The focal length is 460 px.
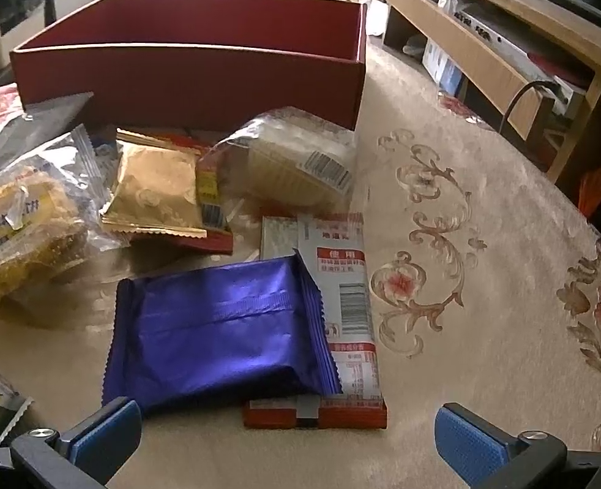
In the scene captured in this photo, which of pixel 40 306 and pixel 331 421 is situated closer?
pixel 331 421

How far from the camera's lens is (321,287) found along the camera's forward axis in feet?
0.755

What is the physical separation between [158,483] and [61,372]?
0.237ft

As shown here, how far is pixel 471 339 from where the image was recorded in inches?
8.85

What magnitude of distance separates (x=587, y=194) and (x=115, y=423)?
46.8cm

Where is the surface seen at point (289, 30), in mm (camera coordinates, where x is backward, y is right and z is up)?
(-429, -10, 218)

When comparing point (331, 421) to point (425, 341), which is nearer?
point (331, 421)

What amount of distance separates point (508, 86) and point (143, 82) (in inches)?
14.87

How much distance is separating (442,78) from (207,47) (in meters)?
0.653

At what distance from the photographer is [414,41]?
37.66 inches

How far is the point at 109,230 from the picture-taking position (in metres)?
0.203

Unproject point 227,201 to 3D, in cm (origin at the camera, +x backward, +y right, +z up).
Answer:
(-27.6, -4.4, 2.7)

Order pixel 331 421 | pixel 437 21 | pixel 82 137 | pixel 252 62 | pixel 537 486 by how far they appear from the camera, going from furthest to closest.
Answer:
pixel 437 21 > pixel 252 62 > pixel 82 137 > pixel 331 421 > pixel 537 486

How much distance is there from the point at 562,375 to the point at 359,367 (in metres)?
0.119

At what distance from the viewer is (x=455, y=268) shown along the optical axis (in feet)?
0.848

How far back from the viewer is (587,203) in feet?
1.327

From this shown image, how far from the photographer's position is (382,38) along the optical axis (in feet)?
3.322

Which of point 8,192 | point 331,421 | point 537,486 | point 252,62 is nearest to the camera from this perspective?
point 537,486

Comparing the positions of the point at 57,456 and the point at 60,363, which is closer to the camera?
the point at 57,456

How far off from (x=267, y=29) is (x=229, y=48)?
0.169m

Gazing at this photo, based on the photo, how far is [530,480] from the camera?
65 millimetres

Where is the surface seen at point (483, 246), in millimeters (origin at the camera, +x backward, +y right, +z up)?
(-275, 116, 1)

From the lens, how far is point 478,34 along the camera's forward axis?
560 mm
